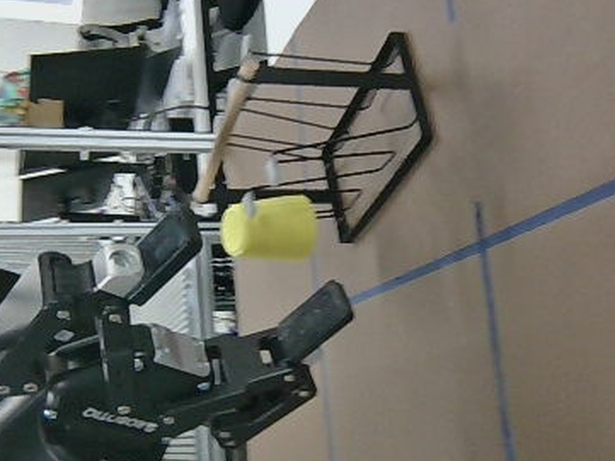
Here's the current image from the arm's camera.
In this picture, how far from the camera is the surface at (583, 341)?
It's 556 millimetres away.
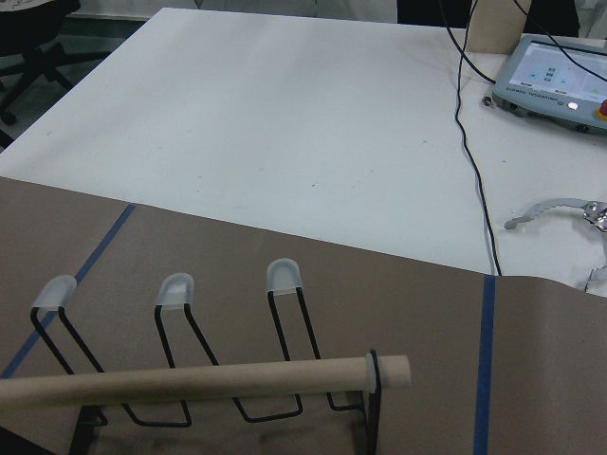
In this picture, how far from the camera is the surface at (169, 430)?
It's 353 millimetres away.
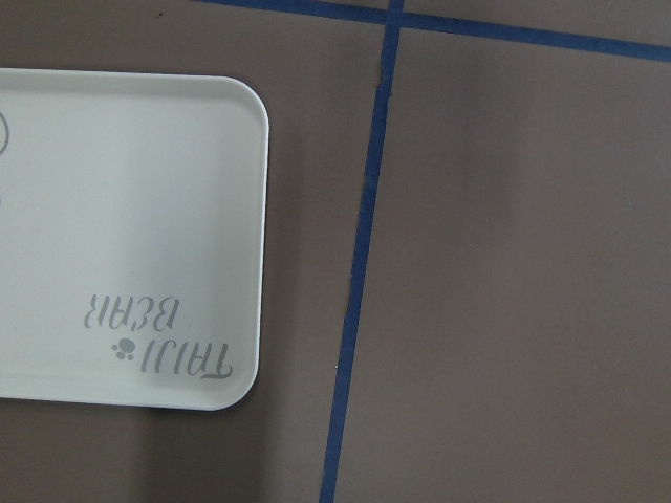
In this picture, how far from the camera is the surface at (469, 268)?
It's 336 millimetres away.
